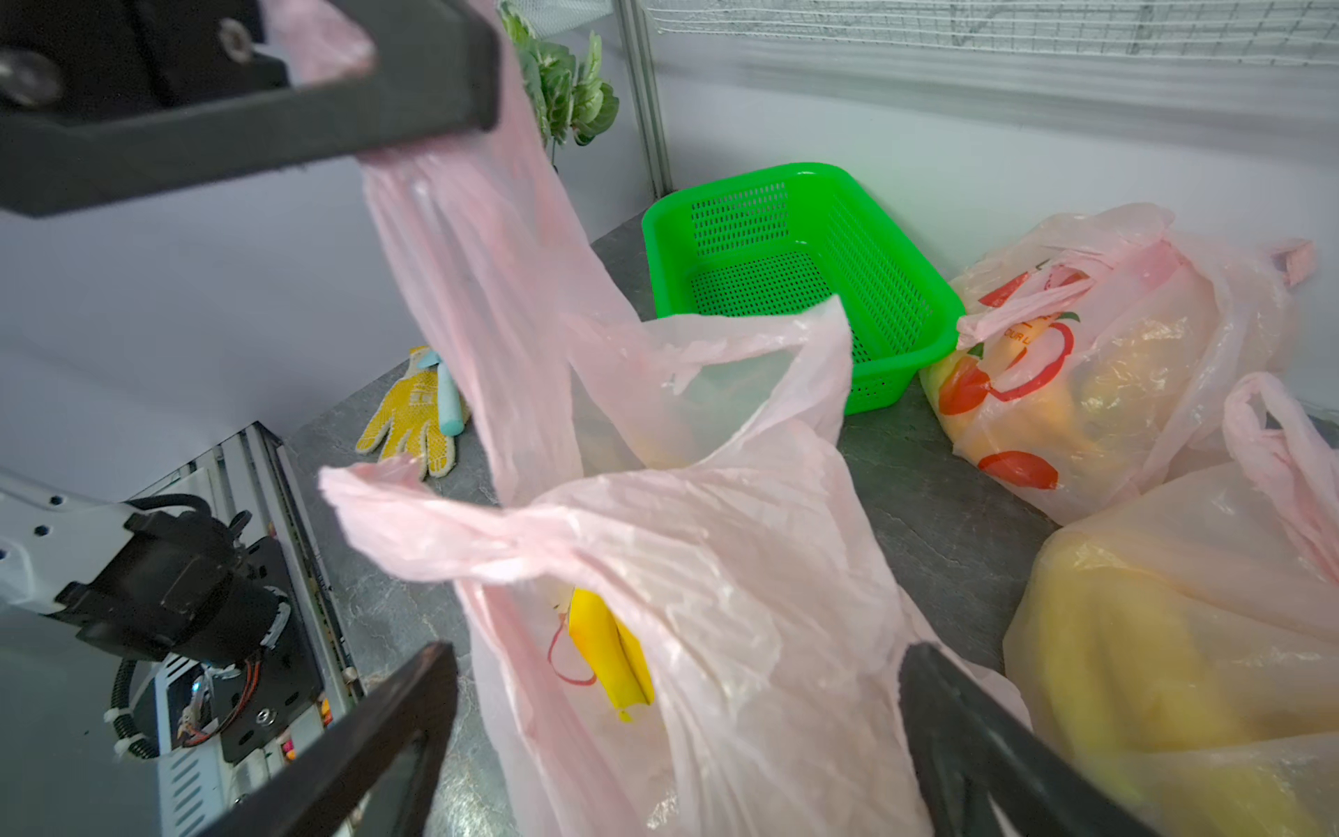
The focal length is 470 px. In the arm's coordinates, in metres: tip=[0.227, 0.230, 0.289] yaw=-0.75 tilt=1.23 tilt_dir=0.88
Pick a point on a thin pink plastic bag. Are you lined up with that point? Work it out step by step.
Thin pink plastic bag: at (1123, 315)
Where the gripper would land if lowered vertically: (748, 819)
Offset right in the picture ≈ 0.291 m
Offset up in the picture ≈ 0.241 m
Picture right, in the arm's axes = (cos(yaw), sin(yaw)) = (cos(-0.75), sin(-0.75)) = (0.732, -0.682)
Picture up, in the arm's axes = (-sin(yaw), cos(yaw)) = (0.682, 0.732)
Move = offset right · picture right + offset up · picture up = 0.291 · (0.732, -0.682) + 0.241 · (0.682, 0.732) = (0.377, -0.022) m
Goal = tip + move = (0.227, 0.230) + (0.377, -0.022) = (0.604, 0.208) m
Distance to move = √(0.377² + (-0.022)²) = 0.378 m
Lined up (within 0.02 m)? 0.378 ≥ 0.02, so no
